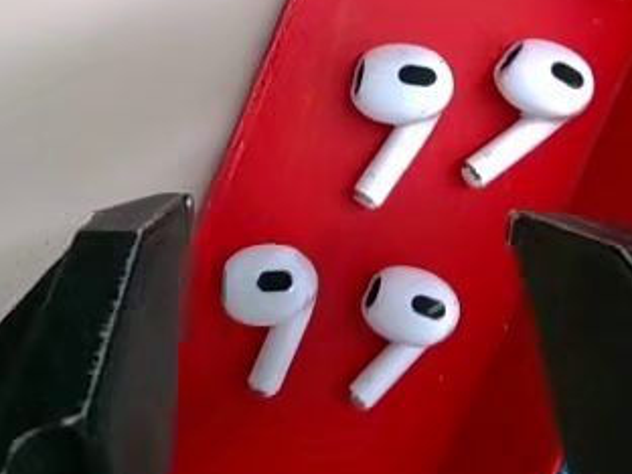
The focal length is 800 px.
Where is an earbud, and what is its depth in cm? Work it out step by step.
Position in the image: (400, 80)
Endpoints: (402, 45), (402, 175)
Apparent size = 175 - 45 = 130 px
Real size ≈ 2.5 cm
Distance from the camera = focal length · real size / apparent size = 800 · 2.5 / 130 = 15.4 cm
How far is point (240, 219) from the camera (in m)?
0.155
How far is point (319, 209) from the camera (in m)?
0.158
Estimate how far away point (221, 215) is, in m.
0.154
